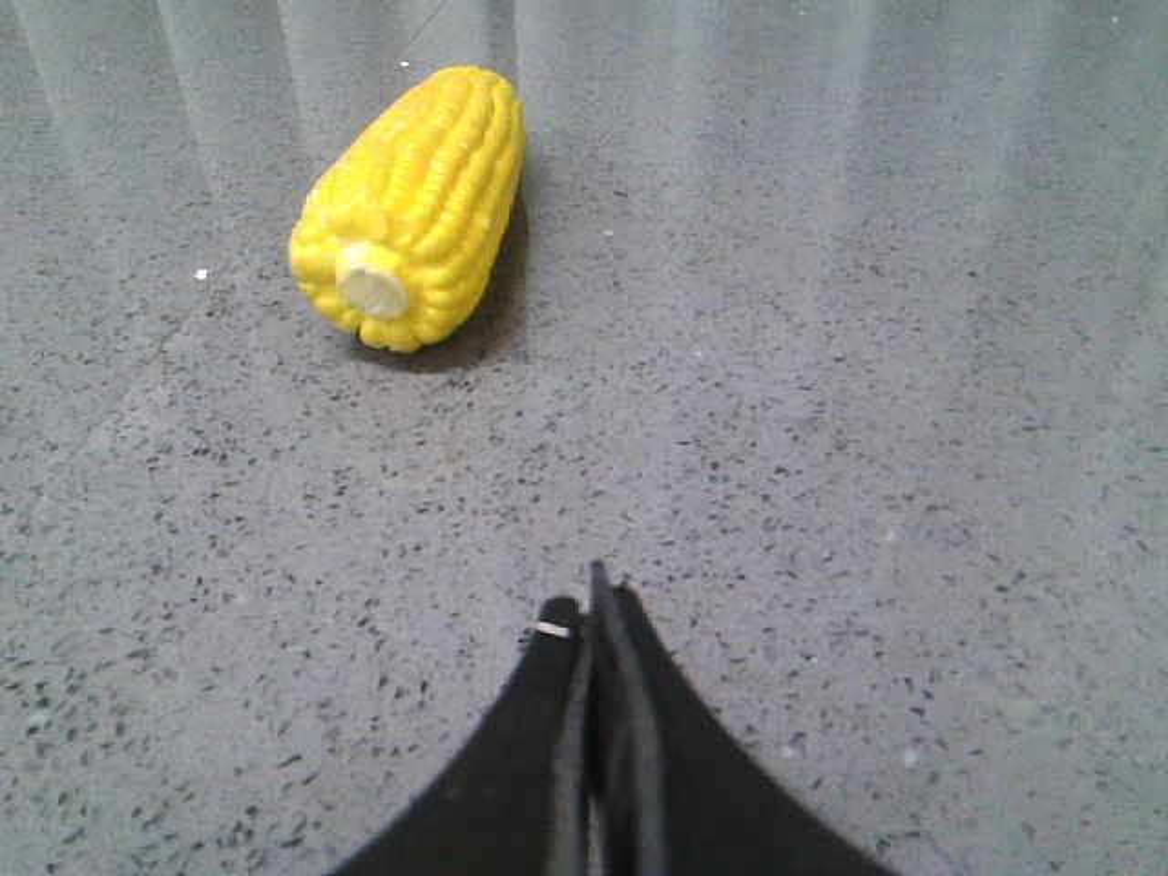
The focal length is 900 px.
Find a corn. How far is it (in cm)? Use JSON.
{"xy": [398, 229], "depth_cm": 22.0}
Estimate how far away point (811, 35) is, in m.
0.52
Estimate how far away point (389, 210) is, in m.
0.22
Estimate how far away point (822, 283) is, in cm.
28.2
